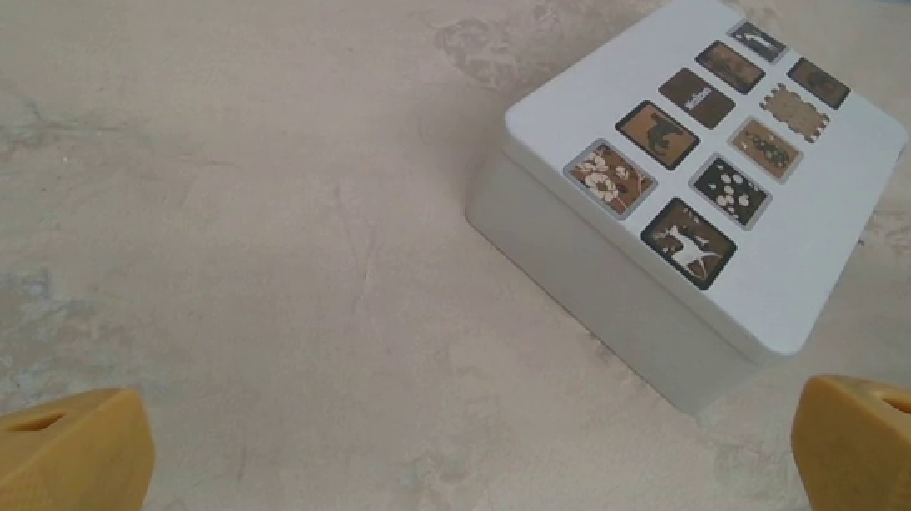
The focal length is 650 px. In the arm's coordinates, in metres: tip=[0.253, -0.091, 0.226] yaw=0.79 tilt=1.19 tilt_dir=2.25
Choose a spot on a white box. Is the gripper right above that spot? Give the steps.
White box: pixel (691, 197)
Spot straight below the gripper: below the picture
Error right in the picture ≈ 0.156 m
Error up in the picture ≈ 0.175 m
Picture right, in the arm's axes = (cos(yaw), sin(yaw)) = (cos(0.79), sin(0.79)) = (0.704, 0.710)
Picture up, in the arm's axes = (-sin(yaw), cos(yaw)) = (-0.710, 0.704)
Move = error right × picture right + error up × picture up = 0.156 × (0.704, 0.710) + 0.175 × (-0.710, 0.704) = (-0.014, 0.234) m
Target = tip + move = (0.253, -0.091) + (-0.014, 0.234) = (0.239, 0.143) m
Distance to move = √((-0.014)² + 0.234²) = 0.234 m
Lined up (within 0.02 m)? 0.234 ≥ 0.02, so no
